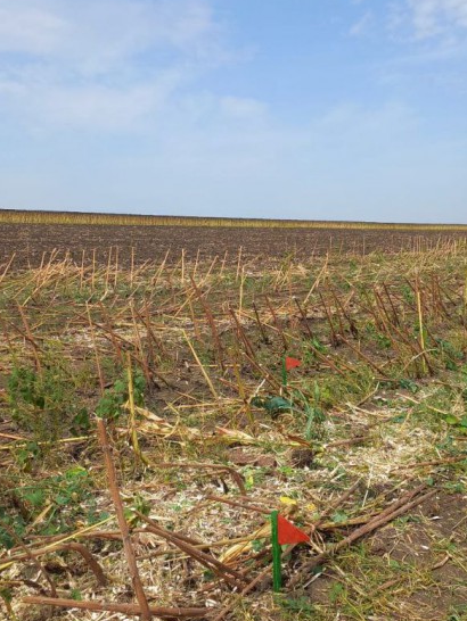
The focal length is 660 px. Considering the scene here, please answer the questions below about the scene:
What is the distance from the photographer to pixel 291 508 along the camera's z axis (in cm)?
289

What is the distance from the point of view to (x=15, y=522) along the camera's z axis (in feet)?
9.39

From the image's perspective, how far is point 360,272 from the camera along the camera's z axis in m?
11.6

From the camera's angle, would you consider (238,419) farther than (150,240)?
No

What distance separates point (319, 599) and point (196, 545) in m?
0.52

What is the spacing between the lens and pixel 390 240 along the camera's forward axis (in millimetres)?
25817

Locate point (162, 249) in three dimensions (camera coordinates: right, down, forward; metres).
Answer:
(-1.91, -1.62, 18.08)

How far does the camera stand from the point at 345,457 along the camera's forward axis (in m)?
3.55

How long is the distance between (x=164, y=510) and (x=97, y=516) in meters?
0.30

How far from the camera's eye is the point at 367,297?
6.64m

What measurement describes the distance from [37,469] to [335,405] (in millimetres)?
1944

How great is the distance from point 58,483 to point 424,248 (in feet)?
53.4

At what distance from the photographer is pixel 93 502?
10.3 ft

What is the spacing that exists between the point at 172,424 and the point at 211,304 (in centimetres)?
456

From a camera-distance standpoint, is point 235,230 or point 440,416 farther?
point 235,230

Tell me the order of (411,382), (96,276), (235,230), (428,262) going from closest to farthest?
(411,382)
(96,276)
(428,262)
(235,230)

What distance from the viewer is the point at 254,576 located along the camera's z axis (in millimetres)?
2544

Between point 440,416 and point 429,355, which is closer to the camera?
point 440,416

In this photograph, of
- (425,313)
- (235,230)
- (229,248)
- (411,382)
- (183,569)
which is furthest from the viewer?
(235,230)

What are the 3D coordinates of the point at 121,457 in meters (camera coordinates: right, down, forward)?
(-0.61, 0.81, 3.58)

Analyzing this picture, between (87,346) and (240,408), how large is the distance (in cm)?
252

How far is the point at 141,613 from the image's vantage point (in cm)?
212

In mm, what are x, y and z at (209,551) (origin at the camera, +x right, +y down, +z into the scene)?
(-101, 994, 2663)
